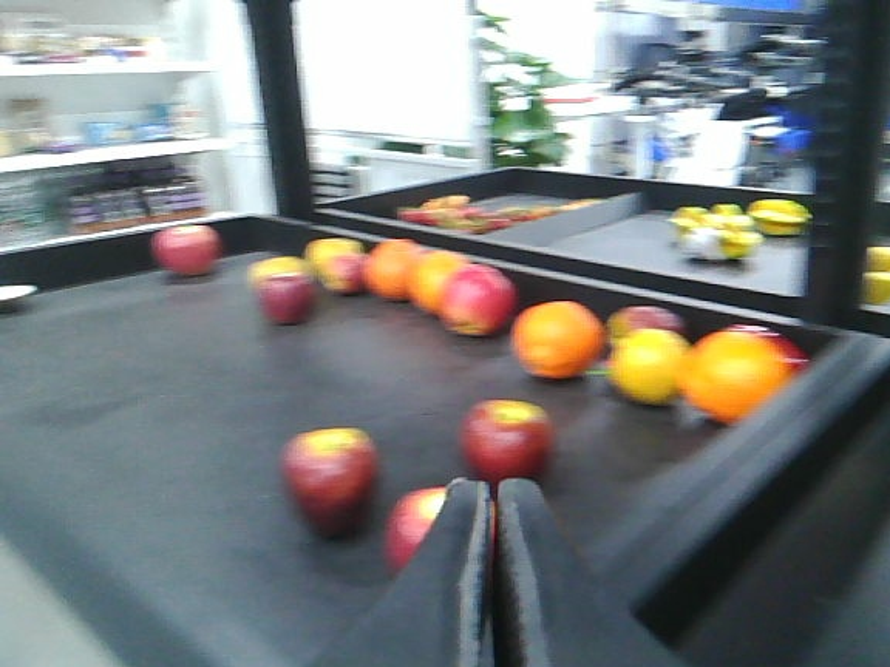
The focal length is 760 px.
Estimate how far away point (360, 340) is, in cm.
103.6
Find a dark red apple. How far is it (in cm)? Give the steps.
Pixel: (328, 463)
Opposite edges: (329, 428), (329, 536)
Size in the image = 536 - 428 = 108 px
True size ~ 8.2 cm
Distance = focal length * true size / size in the image = 760 * 8.2 / 108 = 57.7 cm
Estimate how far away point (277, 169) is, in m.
1.499
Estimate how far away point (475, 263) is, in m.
1.153
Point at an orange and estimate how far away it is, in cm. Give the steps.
Pixel: (558, 335)
Opposite edges: (512, 339), (604, 339)
Size in the image = 604 - 512 = 92 px
True size ~ 10.9 cm
Distance = focal length * true size / size in the image = 760 * 10.9 / 92 = 90.0 cm
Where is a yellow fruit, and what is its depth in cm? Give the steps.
Pixel: (646, 358)
Opposite edges: (636, 401), (656, 330)
Size in the image = sqrt((656 - 636)**2 + (401 - 330)**2) = 74 px
True size ~ 7.9 cm
Distance = focal length * true size / size in the image = 760 * 7.9 / 74 = 81.1 cm
